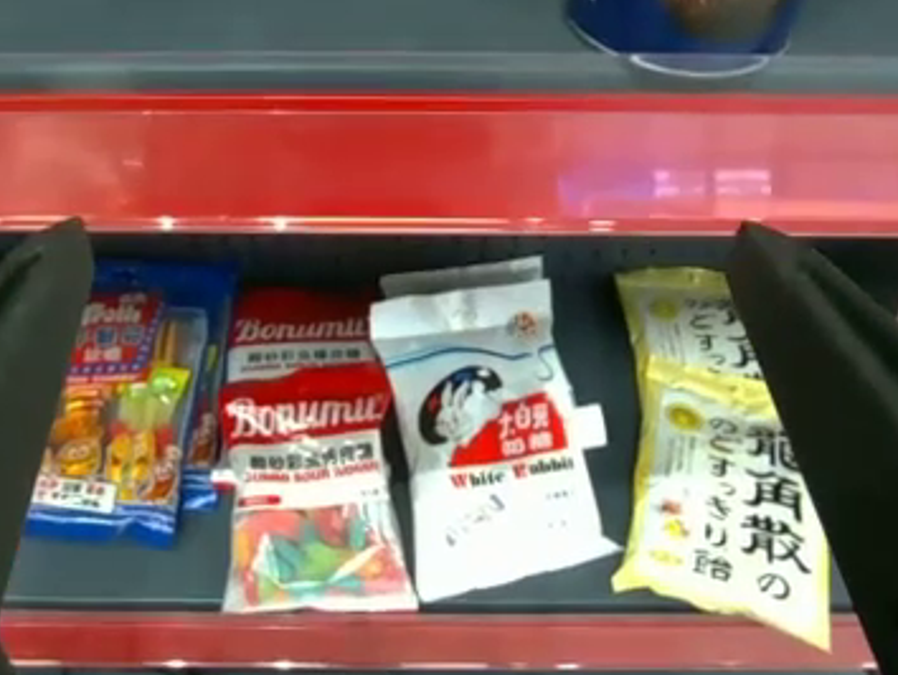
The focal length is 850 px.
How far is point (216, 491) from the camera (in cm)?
60.3
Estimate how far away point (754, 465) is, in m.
0.596
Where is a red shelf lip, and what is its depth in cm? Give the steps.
Position in the image: (630, 163)
Endpoints: (344, 95), (344, 232)
Apparent span = 232 - 95 = 137 px
Actual span ~ 3.9 cm
Distance from the camera = focal length * actual span / apparent span = 850 * 3.9 / 137 = 24.2 cm
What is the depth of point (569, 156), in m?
0.240
